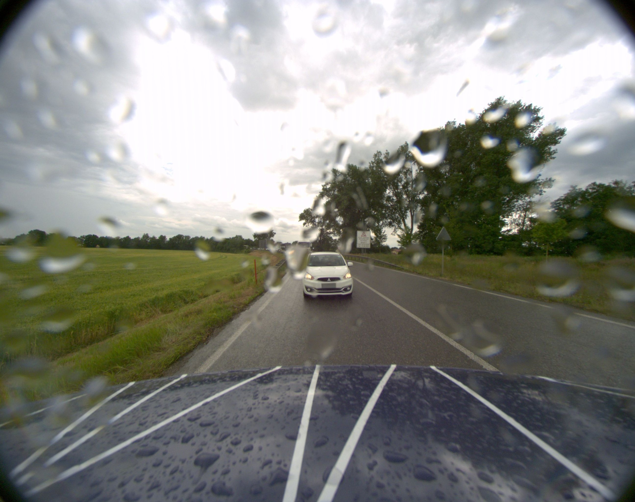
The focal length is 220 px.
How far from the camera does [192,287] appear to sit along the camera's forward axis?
13074 mm

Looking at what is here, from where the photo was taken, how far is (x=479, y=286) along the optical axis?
972cm

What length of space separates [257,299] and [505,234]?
4542 centimetres

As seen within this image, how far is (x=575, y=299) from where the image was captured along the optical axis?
7.76 metres

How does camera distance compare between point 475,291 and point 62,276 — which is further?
point 62,276

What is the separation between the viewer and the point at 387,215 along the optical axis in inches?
2743

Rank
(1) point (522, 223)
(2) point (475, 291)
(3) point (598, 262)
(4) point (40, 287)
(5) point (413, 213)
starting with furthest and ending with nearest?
(5) point (413, 213) → (1) point (522, 223) → (3) point (598, 262) → (4) point (40, 287) → (2) point (475, 291)

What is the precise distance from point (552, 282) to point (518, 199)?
43.4 m

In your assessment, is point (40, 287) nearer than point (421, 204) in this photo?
Yes

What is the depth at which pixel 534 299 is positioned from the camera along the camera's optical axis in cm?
682

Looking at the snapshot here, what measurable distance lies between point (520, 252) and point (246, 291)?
42.7m

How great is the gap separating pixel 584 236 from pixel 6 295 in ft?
171

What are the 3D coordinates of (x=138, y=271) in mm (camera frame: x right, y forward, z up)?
(-18453, 22854, -1853)

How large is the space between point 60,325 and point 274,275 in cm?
833

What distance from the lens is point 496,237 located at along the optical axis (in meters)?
37.7

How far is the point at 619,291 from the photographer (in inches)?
329

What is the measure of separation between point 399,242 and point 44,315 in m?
35.3

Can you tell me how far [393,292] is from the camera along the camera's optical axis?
27.7 feet

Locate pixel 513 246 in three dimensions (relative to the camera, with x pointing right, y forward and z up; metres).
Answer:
(32.10, 36.85, 1.07)

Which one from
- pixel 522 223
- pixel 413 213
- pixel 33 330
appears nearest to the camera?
pixel 33 330

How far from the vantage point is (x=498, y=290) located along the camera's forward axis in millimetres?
8295

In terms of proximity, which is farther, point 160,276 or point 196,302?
point 160,276

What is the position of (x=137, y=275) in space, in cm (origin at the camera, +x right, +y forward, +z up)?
(-1629, 2002, -196)
